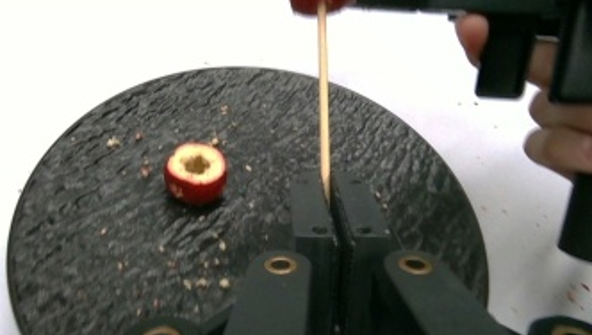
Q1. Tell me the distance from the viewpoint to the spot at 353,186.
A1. 9.5cm

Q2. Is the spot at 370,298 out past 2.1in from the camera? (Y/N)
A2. Y

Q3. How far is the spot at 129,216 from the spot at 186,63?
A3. 14.4cm

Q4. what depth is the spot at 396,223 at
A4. 19.7cm

